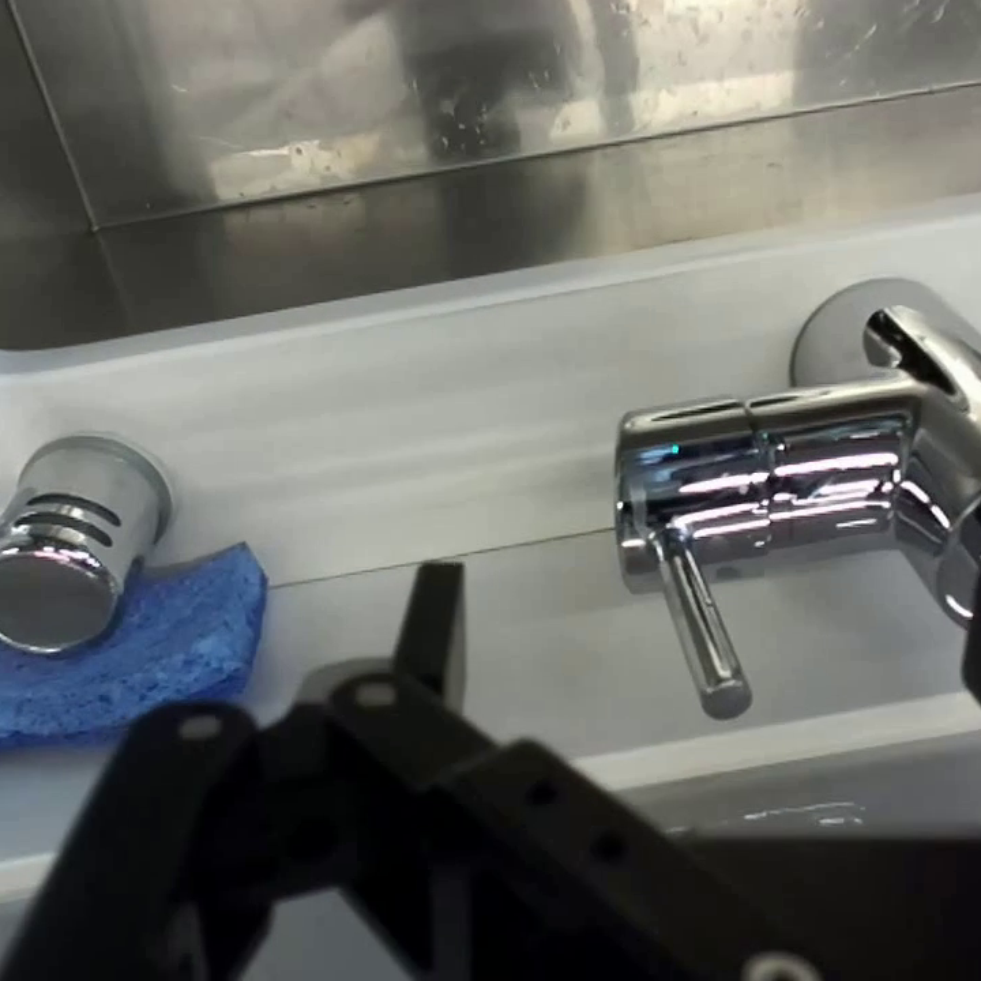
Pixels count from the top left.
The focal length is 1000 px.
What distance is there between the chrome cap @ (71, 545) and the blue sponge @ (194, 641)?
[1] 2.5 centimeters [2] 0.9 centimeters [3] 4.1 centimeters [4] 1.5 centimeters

[3]

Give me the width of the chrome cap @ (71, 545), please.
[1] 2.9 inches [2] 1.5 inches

[2]

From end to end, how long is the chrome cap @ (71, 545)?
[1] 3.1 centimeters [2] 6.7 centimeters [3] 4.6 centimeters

[2]

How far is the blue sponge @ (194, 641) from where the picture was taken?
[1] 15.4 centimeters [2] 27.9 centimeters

[2]

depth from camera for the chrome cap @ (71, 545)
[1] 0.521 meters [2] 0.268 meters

[2]

